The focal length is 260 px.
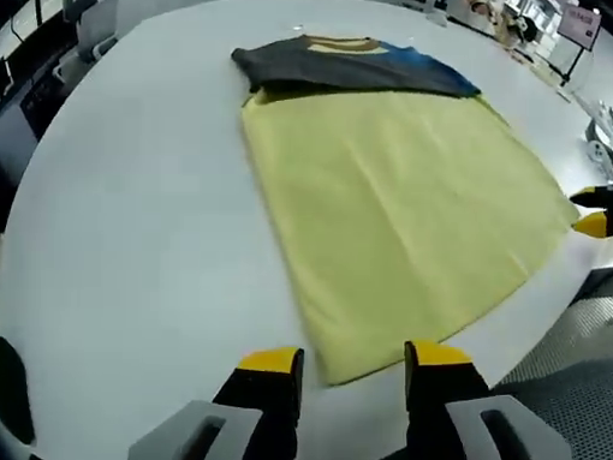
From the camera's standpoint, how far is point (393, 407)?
0.411 ft

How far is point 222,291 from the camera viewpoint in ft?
0.599

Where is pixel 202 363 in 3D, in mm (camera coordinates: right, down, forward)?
(-74, 90, 147)

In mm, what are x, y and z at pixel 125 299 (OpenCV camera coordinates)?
(-161, 59, 176)

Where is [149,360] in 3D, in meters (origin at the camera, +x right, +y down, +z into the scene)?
(-0.121, 0.095, 0.145)

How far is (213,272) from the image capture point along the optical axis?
192 millimetres

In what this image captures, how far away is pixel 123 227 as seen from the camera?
214 mm

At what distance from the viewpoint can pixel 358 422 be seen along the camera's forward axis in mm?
121

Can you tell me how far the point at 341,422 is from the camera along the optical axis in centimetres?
12.2

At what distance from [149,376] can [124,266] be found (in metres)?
0.107

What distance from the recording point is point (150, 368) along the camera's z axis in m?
0.142

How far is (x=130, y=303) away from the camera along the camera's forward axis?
173 mm

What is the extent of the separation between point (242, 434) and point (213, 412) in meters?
0.013

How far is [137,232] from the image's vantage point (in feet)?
0.695
